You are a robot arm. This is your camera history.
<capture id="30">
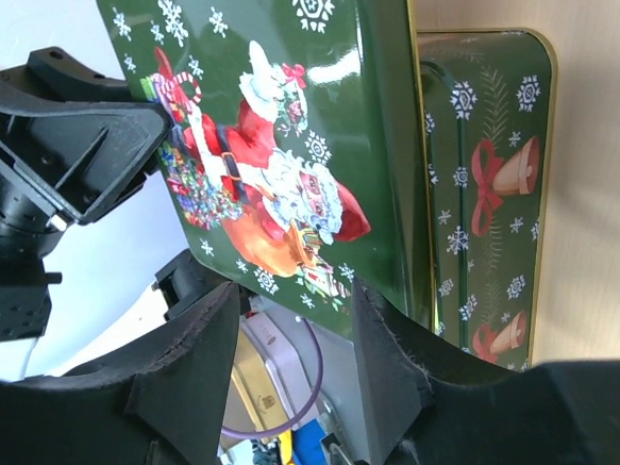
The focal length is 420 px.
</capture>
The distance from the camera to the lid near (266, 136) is 160 millimeters.
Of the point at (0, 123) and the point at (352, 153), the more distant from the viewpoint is the point at (0, 123).
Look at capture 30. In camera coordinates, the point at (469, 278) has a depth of 154 millimeters.
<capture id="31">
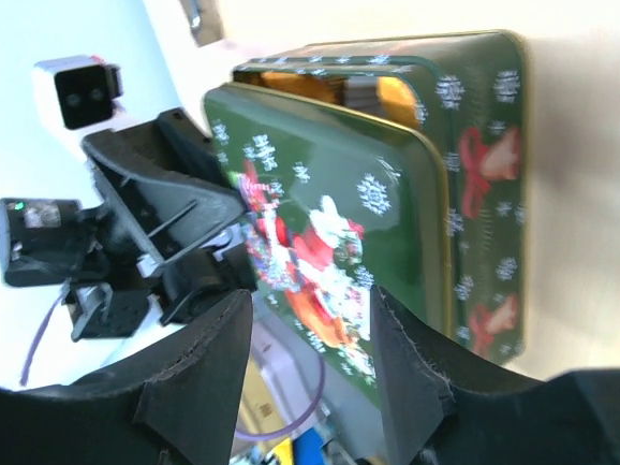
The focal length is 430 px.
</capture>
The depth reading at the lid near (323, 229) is 191 millimeters.
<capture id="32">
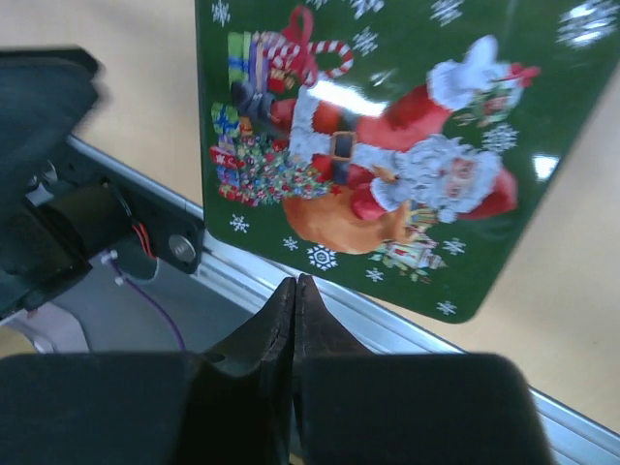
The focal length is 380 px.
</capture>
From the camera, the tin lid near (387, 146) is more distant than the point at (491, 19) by 38 millimeters.
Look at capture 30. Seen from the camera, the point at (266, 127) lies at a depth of 157 millimeters.
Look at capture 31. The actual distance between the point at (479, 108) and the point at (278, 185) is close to 102 millimeters.
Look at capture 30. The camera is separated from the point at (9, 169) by 229 millimeters.
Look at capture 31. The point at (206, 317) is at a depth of 115 millimeters.
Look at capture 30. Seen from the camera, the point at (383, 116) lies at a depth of 117 millimeters.
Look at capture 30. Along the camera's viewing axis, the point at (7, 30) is 533 millimeters out.
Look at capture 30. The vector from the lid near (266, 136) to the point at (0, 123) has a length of 165 millimeters.
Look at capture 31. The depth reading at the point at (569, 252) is 171 millimeters.
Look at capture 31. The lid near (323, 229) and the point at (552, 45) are 110 millimeters apart.
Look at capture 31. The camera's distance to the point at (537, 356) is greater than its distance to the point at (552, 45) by 71 millimeters.
